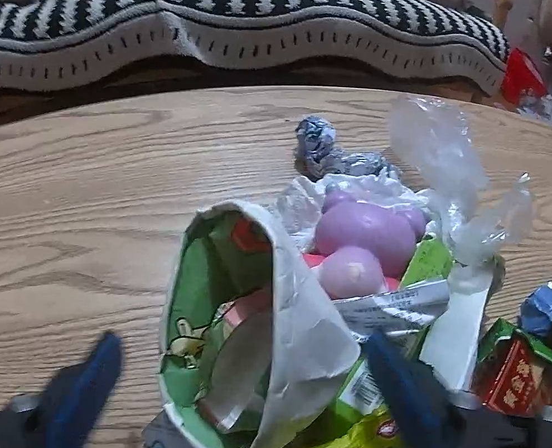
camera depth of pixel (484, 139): 0.33 metres.
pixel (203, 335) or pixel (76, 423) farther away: Pixel (203, 335).
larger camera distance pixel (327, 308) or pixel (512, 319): Pixel (512, 319).
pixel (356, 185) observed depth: 0.19 metres.
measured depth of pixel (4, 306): 0.14 metres.
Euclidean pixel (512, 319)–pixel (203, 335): 0.20 metres.
